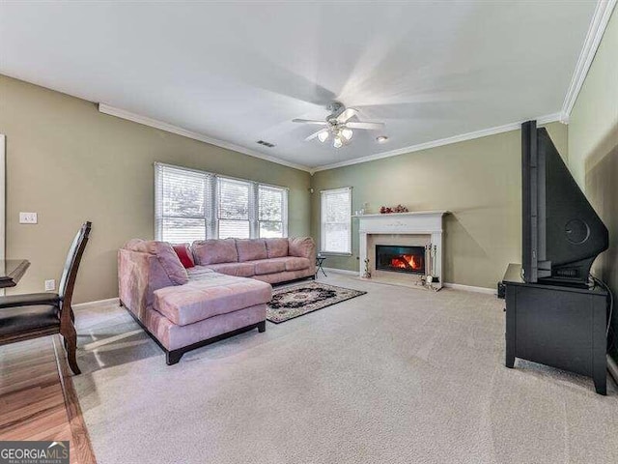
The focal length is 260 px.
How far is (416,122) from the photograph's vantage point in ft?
13.3

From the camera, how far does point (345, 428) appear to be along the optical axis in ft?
4.56

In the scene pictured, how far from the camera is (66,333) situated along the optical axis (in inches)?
73.0

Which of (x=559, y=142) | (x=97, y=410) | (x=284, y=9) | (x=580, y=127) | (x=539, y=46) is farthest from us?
(x=559, y=142)

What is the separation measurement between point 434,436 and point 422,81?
327cm

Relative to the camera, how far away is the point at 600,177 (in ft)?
7.81

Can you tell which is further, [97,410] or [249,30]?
[249,30]

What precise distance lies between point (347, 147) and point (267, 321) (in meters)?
3.81

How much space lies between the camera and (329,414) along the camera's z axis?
1505 millimetres

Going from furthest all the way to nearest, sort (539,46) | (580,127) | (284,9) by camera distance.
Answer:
(580,127) → (539,46) → (284,9)

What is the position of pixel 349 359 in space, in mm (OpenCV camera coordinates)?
(337, 1068, 2146)

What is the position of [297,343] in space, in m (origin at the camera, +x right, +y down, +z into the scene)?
(-0.11, 1.07, 2.44)

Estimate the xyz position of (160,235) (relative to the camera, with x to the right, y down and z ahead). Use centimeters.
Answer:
(-246, 6, 423)

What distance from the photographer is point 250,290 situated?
2.55 metres

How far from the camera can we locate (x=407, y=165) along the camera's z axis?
5348 millimetres

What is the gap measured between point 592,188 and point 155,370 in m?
4.42

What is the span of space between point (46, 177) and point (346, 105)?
3.94m

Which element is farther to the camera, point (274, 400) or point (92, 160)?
point (92, 160)

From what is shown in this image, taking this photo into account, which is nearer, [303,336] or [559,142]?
[303,336]

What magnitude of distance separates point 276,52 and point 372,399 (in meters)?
3.00

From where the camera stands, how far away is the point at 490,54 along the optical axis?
2480mm

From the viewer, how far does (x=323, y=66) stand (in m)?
2.65

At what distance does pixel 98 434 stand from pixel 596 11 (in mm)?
4423
